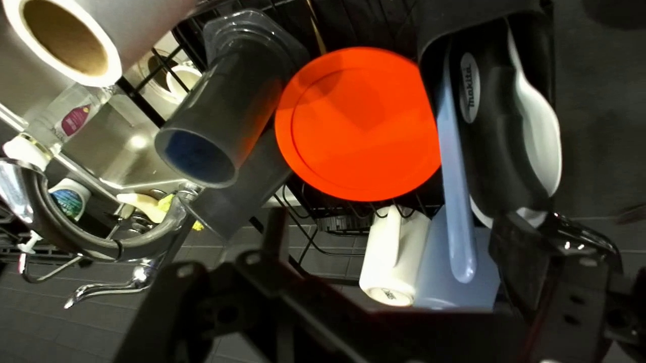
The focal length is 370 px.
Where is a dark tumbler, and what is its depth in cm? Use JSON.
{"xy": [207, 121], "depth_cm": 25.8}
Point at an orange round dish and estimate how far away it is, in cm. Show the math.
Position in the image: (359, 126)
Endpoints: (331, 52), (378, 201)
Span in the image = √((378 − 331)² + (201 − 52)²) = 156 px
True span ≈ 15.0 cm
Distance = focal length × true span / span in the image = 370 × 15.0 / 156 = 35.6 cm
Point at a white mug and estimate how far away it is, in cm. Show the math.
Position in the image: (388, 257)
Endpoints: (384, 303), (404, 208)
Span in the image = √((404 − 384)² + (303 − 208)²) = 97 px
True span ≈ 12.2 cm
Distance = focal length × true span / span in the image = 370 × 12.2 / 97 = 46.5 cm
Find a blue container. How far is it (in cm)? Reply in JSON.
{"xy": [434, 277], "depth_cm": 38.6}
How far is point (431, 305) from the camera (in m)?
0.372
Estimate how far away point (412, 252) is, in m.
0.429
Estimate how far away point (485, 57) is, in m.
0.197
